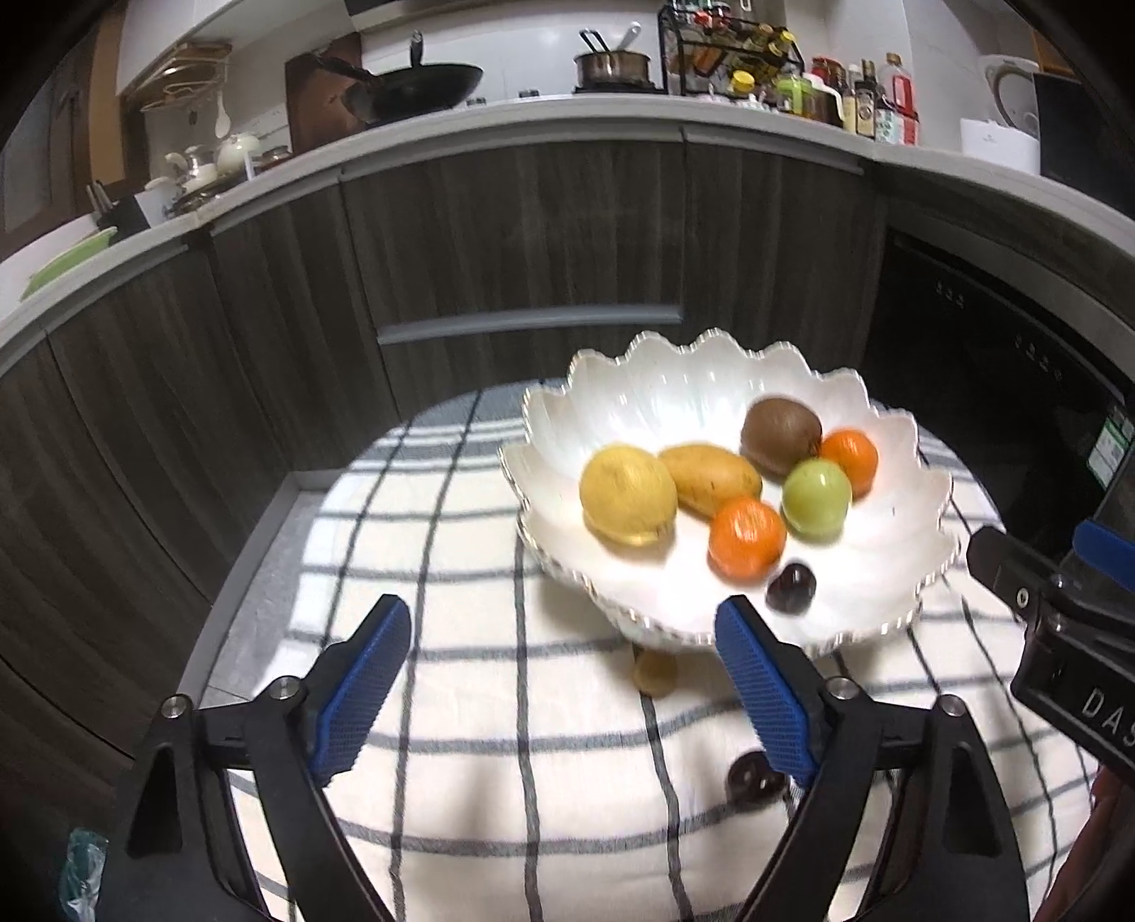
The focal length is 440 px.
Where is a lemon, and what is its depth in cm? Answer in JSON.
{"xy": [628, 494], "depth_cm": 23.4}
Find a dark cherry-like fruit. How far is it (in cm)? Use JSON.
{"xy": [789, 593], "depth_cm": 20.7}
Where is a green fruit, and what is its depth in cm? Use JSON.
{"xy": [817, 491], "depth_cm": 23.5}
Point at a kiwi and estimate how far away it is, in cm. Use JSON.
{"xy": [782, 433], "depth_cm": 27.6}
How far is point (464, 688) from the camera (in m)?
0.207
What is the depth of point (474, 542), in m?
0.287
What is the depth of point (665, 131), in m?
0.532
